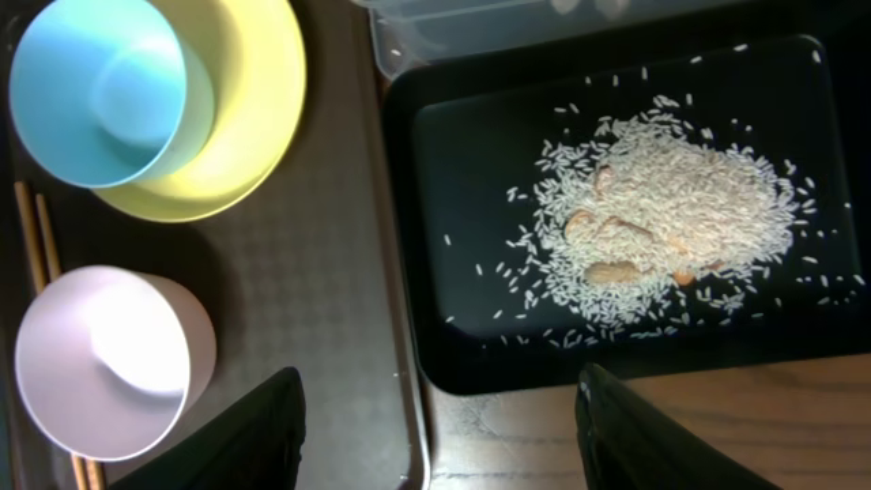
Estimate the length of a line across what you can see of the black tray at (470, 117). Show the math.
True span ≈ 19.5 cm
Edge pixels: (621, 31), (658, 374)
Span in the image = √((658 - 621)² + (374 - 31)²) = 345 px
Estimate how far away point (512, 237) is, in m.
0.280
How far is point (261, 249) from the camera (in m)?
0.303
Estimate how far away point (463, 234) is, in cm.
28.4
